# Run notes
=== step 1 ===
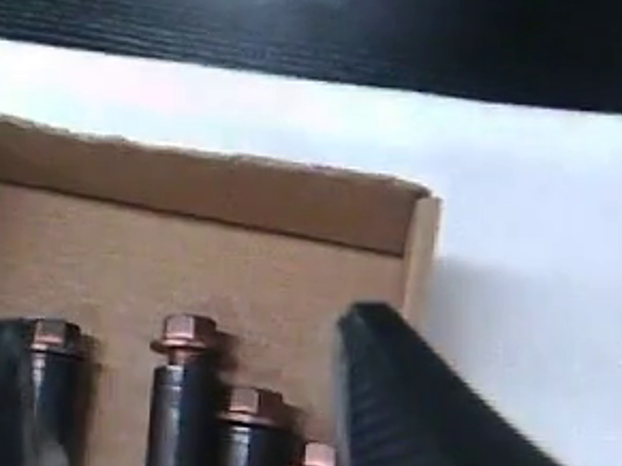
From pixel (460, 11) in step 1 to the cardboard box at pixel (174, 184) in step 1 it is four inches.
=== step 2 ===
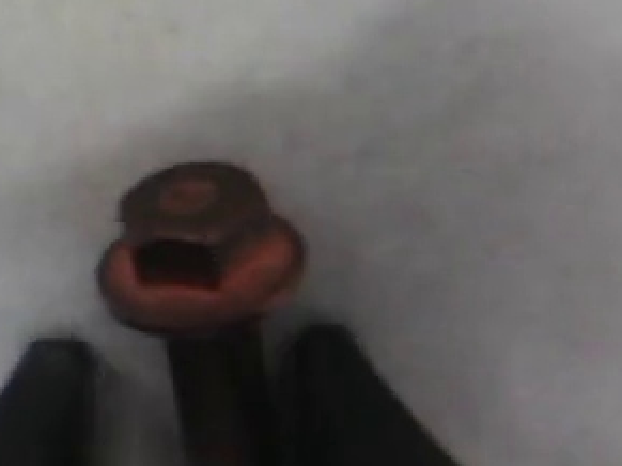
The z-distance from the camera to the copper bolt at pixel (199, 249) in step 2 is four inches.
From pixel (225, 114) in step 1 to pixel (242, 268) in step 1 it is two inches.
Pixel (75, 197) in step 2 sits four inches from the camera.
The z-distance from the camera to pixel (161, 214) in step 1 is twelve inches.
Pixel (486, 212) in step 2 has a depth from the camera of four inches.
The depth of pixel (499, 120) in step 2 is four inches.
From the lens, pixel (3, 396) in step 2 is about four inches away.
